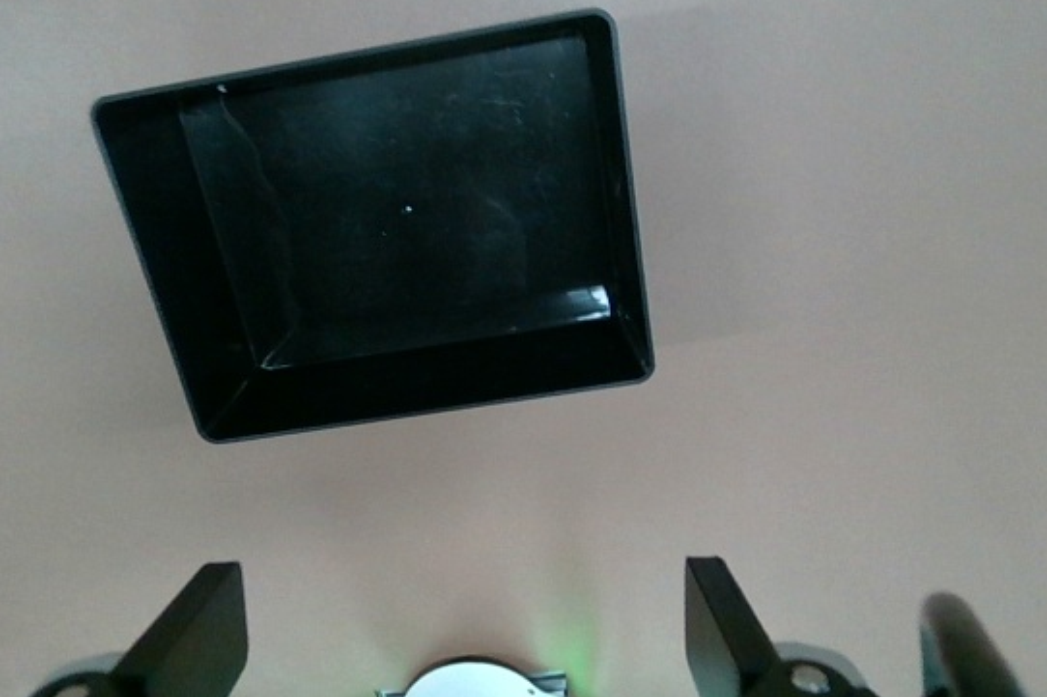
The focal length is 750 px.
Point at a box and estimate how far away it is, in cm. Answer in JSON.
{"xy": [404, 219], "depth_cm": 58.1}
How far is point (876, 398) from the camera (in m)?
0.622
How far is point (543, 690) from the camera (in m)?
0.731
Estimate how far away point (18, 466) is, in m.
0.666
